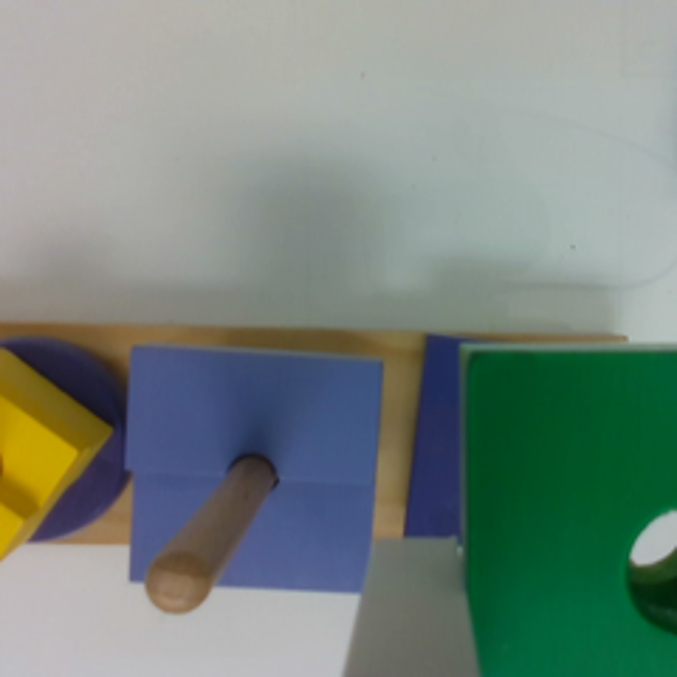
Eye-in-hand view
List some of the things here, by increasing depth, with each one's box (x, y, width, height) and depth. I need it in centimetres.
- blue block: [127, 347, 257, 245]; 27.1 cm
- blue block: [406, 336, 59, 203]; 33.4 cm

